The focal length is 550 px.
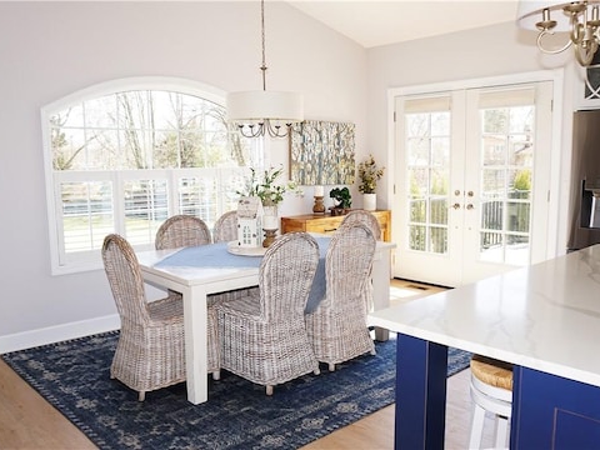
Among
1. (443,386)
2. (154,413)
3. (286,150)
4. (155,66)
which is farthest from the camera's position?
(286,150)

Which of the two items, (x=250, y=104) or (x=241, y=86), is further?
(x=241, y=86)

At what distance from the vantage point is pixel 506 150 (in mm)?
5220

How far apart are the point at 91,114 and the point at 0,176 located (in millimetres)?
844

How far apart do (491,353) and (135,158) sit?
12.6ft

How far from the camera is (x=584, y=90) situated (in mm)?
4404

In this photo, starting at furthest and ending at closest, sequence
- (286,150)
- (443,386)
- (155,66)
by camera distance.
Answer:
(286,150) → (155,66) → (443,386)

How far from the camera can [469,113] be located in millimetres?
5424

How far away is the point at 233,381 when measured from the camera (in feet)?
11.2

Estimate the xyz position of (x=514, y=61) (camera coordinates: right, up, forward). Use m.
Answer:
(1.99, 1.51, 5.04)

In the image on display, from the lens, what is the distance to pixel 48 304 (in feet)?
14.0

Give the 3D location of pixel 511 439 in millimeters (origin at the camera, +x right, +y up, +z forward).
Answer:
(573, -580, 1472)

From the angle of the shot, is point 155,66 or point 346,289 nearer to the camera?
point 346,289

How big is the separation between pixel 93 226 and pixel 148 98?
117 cm

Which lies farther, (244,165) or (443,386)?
(244,165)

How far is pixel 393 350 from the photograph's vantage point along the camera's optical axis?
3.93 m

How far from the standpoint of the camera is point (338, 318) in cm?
353

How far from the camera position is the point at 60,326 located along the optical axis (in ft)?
14.2

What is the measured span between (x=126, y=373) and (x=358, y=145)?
12.9ft

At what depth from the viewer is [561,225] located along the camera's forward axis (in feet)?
16.2

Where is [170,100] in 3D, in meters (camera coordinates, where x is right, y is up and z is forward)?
(-1.12, 1.08, 4.85)

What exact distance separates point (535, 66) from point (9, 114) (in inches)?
170

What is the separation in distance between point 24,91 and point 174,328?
2155mm
